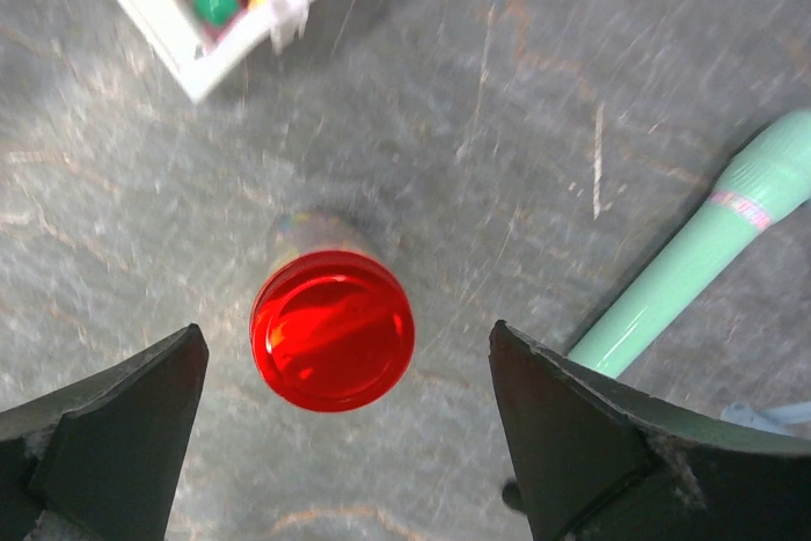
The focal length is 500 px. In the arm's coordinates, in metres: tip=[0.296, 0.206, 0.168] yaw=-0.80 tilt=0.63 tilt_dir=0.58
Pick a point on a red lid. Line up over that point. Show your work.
Red lid: at (331, 317)
Going straight down, the gripper lands at: (334, 300)
Offset right in the image ≈ -0.001 m
Offset up in the image ≈ -0.007 m
Image right, in the arm's axes = (cos(yaw), sin(yaw)) = (cos(-0.80), sin(-0.80)) = (0.697, -0.717)
Image up, in the arm's axes = (-sin(yaw), cos(yaw)) = (0.717, 0.697)
Move = offset right × image right + offset up × image up = -0.001 × (0.697, -0.717) + (-0.007) × (0.717, 0.697) = (-0.006, -0.004) m
New position = tip + move = (0.296, 0.206) + (-0.006, -0.004) = (0.290, 0.202) m
Distance to move = √((-0.006)² + (-0.004)²) = 0.007 m
Lined up to begin with (within 0.02 m)? 0.007 < 0.02, so yes
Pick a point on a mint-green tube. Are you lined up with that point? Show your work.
Mint-green tube: at (772, 176)
Going straight down, the gripper lands at: (334, 300)
Offset right in the image ≈ 0.264 m
Offset up in the image ≈ 0.038 m
Image right, in the arm's axes = (cos(yaw), sin(yaw)) = (cos(-0.80), sin(-0.80)) = (0.697, -0.717)
Image up, in the arm's axes = (-sin(yaw), cos(yaw)) = (0.717, 0.697)
Move = offset right × image right + offset up × image up = 0.264 × (0.697, -0.717) + 0.038 × (0.717, 0.697) = (0.211, -0.163) m
New position = tip + move = (0.296, 0.206) + (0.211, -0.163) = (0.507, 0.043) m
Distance to move = √(0.211² + (-0.163)²) = 0.267 m
Lined up (within 0.02 m)? 0.267 ≥ 0.02, so no
